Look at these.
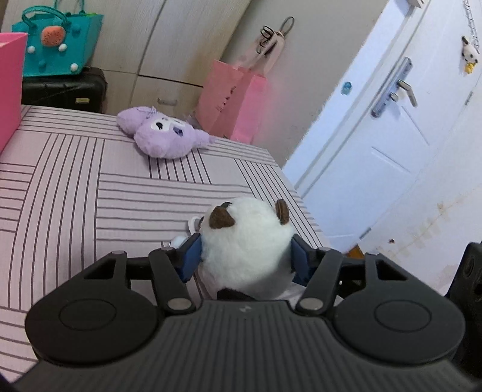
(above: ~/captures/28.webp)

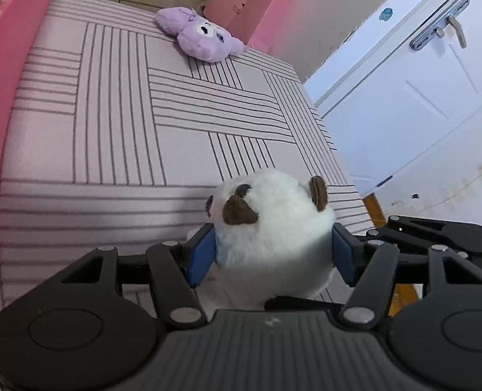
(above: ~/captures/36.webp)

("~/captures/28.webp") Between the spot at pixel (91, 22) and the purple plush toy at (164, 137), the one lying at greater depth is the spot at pixel (91, 22).
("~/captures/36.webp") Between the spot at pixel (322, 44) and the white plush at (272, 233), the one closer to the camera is the white plush at (272, 233).
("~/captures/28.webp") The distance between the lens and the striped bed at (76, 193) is 6.1 inches.
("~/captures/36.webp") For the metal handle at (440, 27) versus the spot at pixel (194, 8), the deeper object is the spot at pixel (194, 8).
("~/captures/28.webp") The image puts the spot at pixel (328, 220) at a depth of 36.4 inches.
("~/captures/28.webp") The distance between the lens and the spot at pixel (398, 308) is 1.9 inches.
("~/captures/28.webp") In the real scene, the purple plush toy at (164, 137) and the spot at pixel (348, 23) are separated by 21.6 inches, point to point.
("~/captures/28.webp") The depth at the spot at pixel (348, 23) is 16.5 inches.
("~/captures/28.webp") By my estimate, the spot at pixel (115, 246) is 5.8 inches from the camera.
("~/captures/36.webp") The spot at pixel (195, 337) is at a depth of 2.2 inches.
